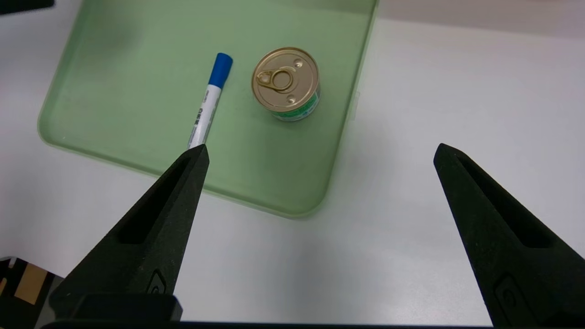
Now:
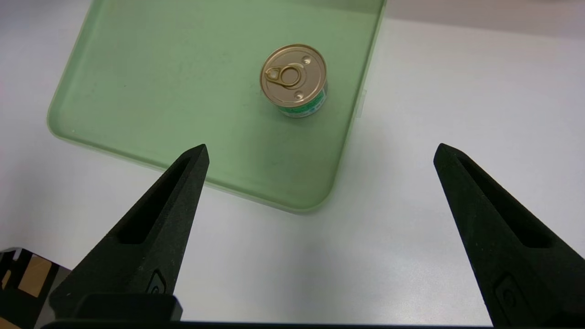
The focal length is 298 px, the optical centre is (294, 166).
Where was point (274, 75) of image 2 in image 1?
[266, 79]
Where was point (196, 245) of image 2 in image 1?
[191, 251]
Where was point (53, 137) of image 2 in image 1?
[44, 145]
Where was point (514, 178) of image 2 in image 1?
[509, 180]
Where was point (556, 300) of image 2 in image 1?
on the gripper
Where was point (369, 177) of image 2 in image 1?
[363, 180]
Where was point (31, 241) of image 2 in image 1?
[27, 250]
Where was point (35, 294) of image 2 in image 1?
[32, 301]
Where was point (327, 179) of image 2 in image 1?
[321, 183]
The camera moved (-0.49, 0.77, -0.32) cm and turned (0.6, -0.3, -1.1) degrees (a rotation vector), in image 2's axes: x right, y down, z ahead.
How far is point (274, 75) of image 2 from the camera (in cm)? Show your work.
Same point in image 1: (266, 79)
Lens distortion: small
With the camera's turn undone = (266, 79) rotated by (-0.6, 0.3, 1.1) degrees = (269, 82)
Shift in y = 82 − 75 = 7 px, too small to triangulate
Depth by eye ≈ 29.2 cm
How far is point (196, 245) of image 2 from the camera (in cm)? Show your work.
Same point in image 1: (191, 251)
Lens distortion: small
With the camera's turn undone = (191, 251) rotated by (-0.6, 0.3, 1.1) degrees = (191, 252)
Shift in y = 252 − 245 = 7 px, too small to triangulate
Depth by eye ≈ 31.5 cm
